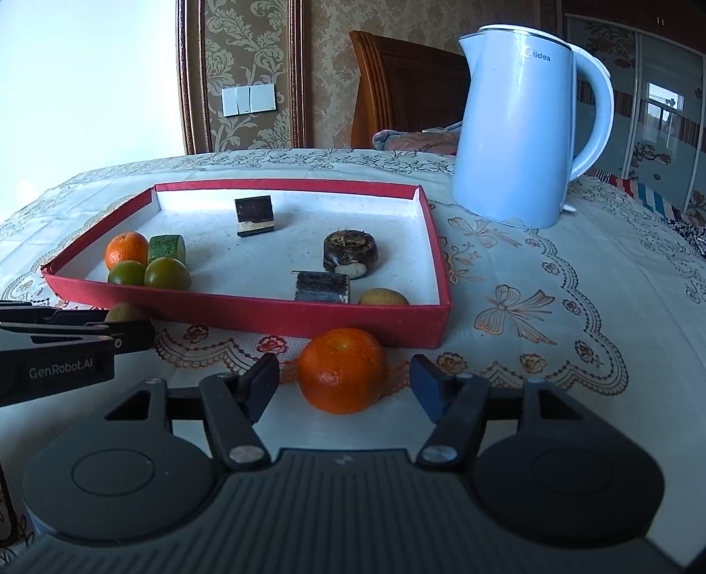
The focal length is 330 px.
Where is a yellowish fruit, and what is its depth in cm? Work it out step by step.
Location: (378, 296)
Edges: (361, 296), (404, 296)
Apparent span = 404 - 361 = 43 px
Physical span: about 2.5 cm
Depth = focal length * physical span / apparent span = 330 * 2.5 / 43 = 19.2 cm
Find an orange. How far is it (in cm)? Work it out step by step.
Location: (342, 367)
Edges: (297, 377), (387, 364)
Apparent span = sqrt((387 - 297)^2 + (377 - 364)^2) = 91 px
Physical span: about 3.8 cm
Depth = focal length * physical span / apparent span = 330 * 3.8 / 91 = 13.8 cm
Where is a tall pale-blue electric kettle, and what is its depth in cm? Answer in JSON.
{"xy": [516, 162], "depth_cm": 31.1}
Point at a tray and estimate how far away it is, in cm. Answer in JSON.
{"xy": [241, 277], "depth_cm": 24.6}
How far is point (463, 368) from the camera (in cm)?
17.4
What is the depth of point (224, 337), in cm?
19.5
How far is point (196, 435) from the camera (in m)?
0.13
